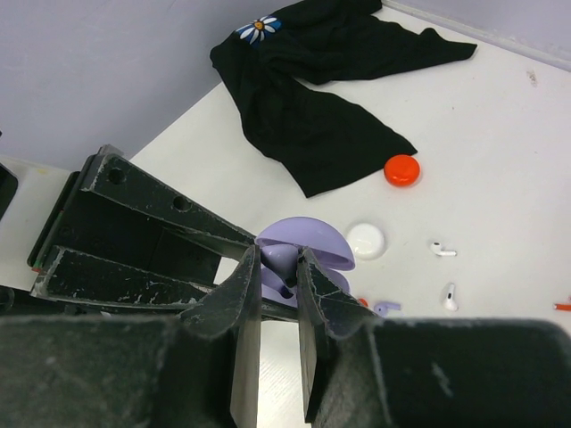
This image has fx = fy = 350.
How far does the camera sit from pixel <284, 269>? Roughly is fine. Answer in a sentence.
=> Pixel <284, 269> has a depth from the camera of 15 centimeters.
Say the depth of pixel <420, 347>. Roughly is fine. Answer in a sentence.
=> The distance from the camera to pixel <420, 347> is 3 centimeters.
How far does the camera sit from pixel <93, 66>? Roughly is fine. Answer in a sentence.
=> Pixel <93, 66> lies at roughly 57 centimeters from the camera.
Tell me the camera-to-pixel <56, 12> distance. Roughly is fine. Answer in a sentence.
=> From the viewpoint of this photo, pixel <56, 12> is 50 centimeters away.
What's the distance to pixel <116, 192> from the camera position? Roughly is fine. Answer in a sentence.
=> The estimated depth of pixel <116, 192> from the camera is 16 centimeters.
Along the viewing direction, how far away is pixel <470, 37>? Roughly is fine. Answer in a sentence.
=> In camera coordinates, pixel <470, 37> has a depth of 59 centimeters.
